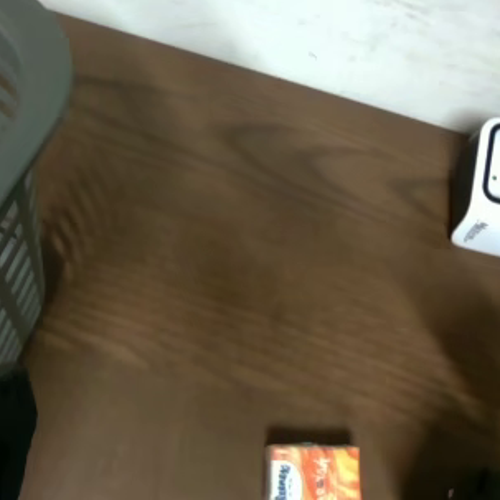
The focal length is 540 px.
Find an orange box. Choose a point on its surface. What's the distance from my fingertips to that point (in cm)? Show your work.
Where the fingertips would meet: at (279, 393), depth ≈ 9.5 cm
Orange box: at (316, 474), depth ≈ 40.3 cm
Ahead = object depth - fingertip depth = 40.3 - 9.5 = 30.8 cm
Right of the fingertips ≈ 2.5 cm
Down from the fingertips ≈ 17.1 cm
Straight-line distance = sqrt(ahead^2 + right^2 + down^2) = sqrt(30.8^2 + 2.5^2 + 17.1^2) = 35.3 cm
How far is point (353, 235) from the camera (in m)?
0.549
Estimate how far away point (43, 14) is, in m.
0.251
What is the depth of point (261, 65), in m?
0.625
